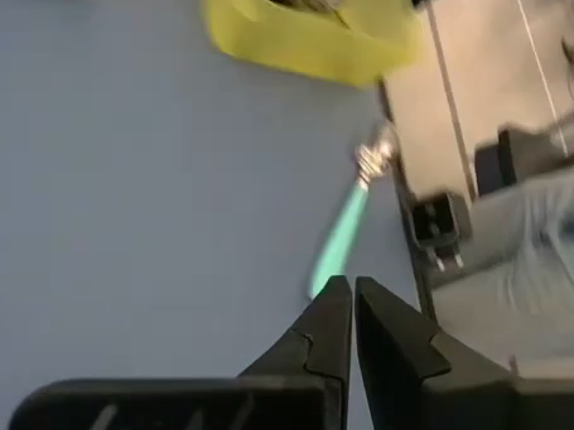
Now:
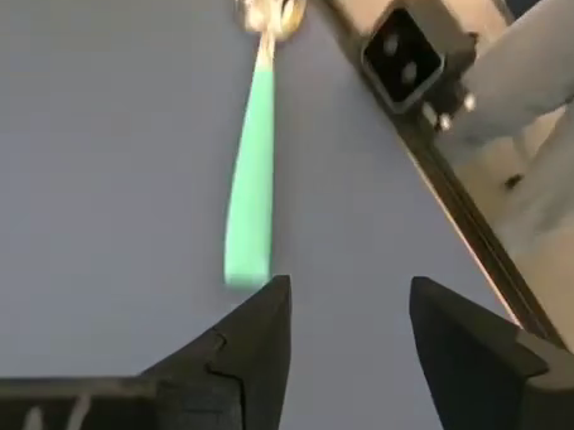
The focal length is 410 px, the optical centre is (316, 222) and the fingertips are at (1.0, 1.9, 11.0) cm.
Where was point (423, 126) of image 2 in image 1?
[426, 260]
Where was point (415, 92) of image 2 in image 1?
[428, 239]
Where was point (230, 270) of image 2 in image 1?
[312, 293]
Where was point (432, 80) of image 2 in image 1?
[445, 239]
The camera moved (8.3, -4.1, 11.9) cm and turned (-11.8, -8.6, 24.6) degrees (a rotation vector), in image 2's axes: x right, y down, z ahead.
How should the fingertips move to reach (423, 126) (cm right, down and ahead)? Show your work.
Same point in image 1: (426, 260)
Lens distortion: small
With the camera's turn undone = (426, 260) rotated by (11.8, 8.6, -24.6) degrees = (484, 111)
Parallax in x = 484 - 423 = 61 px
Pixels from centre = 484 - 316 = 168 px
Depth = (focal length * move right - pixels from centre * move ahead) / parallax = (410 * 8.3 - 168 * 11.9) / 61 = (3403 - 1999.2) / 61 = 1403.8 / 61 = 23.0 cm
Right of the camera = (x - centre x) * depth / focal length = (423 - 316) * 23.0 / 410 = 6.0 cm
Down from the camera = (y - centre y) * depth / focal length = (126 - 222) * 23.0 / 410 = -5.4 cm
From the fingertips = (right, down, depth) - fingertips = (6.0, -5.4, 23.0) - (1.0, 1.9, 11.0) = (5.0, -7.3, 12.0) cm
Is that point where the fingertips would close? no
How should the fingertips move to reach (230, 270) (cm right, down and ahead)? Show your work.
Same point in image 1: (312, 293)
Lens distortion: small
With the camera's turn undone = (312, 293) rotated by (11.8, 8.6, -24.6) degrees = (384, 193)
Parallax in x = 384 - 230 = 154 px
Pixels from centre = 384 - 316 = 68 px
Depth = (focal length * move right - pixels from centre * move ahead) / parallax = (410 * 8.3 - 68 * 11.9) / 154 = (3403 - 809.2) / 154 = 2593.8 / 154 = 16.8 cm
Right of the camera = (x - centre x) * depth / focal length = (230 - 316) * 16.8 / 410 = -3.5 cm
Down from the camera = (y - centre y) * depth / focal length = (270 - 222) * 16.8 / 410 = 2.0 cm
From the fingertips = (right, down, depth) - fingertips = (-3.5, 2.0, 16.8) - (1.0, 1.9, 11.0) = (-4.5, 0.1, 5.8) cm
Is that point where the fingertips would close? no
